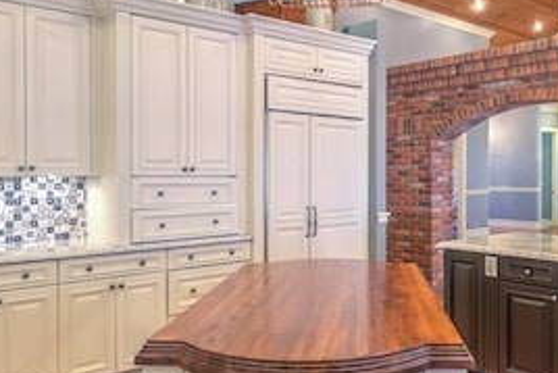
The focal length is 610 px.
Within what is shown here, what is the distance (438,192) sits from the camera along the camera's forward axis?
5.75 metres

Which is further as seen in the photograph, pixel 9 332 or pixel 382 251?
pixel 382 251

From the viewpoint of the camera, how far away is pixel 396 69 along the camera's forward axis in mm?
6137

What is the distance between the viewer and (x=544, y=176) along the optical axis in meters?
10.9

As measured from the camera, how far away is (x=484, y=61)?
5211 mm

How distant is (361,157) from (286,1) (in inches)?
93.4

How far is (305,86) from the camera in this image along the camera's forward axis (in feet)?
15.5

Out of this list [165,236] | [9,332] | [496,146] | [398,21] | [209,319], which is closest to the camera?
[209,319]

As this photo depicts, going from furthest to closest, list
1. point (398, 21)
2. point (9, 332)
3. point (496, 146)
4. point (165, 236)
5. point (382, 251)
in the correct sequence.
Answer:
point (496, 146) > point (398, 21) > point (382, 251) > point (165, 236) > point (9, 332)

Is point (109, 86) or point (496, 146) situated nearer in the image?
point (109, 86)

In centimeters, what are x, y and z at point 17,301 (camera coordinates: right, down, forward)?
(-139, 63, 348)

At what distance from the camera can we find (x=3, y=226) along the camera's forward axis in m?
3.98

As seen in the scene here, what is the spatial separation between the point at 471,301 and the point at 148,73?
8.32 ft

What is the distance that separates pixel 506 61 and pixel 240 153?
2.40m

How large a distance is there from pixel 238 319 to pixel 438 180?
435 cm

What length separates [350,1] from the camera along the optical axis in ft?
9.03

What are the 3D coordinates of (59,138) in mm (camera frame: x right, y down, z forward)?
(-1292, -279, 3870)

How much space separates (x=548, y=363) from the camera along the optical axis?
11.0 ft

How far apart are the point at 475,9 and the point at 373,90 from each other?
3636 millimetres

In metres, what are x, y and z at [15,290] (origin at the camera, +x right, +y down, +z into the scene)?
(-1.40, 0.57, 3.47)

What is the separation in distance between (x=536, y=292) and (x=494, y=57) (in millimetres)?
2450

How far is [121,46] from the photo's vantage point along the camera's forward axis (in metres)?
3.90

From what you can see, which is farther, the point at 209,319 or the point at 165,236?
the point at 165,236
